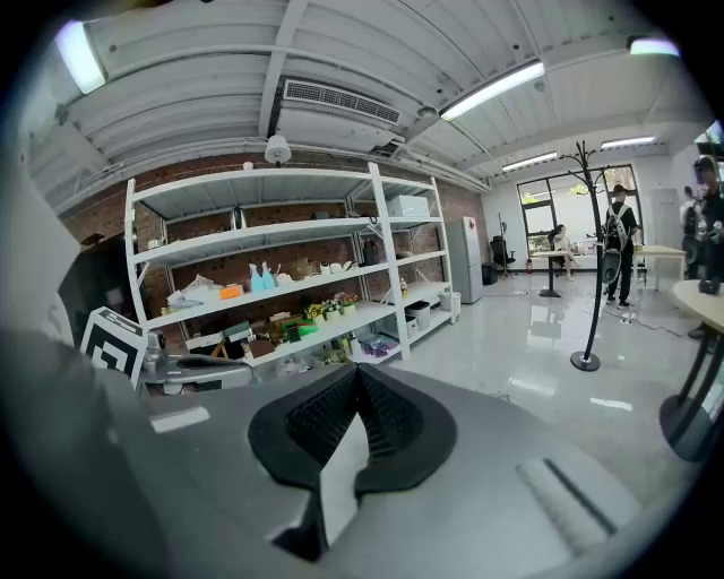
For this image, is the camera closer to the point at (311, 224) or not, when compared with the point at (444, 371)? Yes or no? yes
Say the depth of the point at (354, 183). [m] approximately 1.45 meters
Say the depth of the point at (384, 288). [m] approximately 2.22 meters
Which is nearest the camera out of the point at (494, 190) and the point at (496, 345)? the point at (496, 345)
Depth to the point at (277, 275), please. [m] approximately 1.17 meters
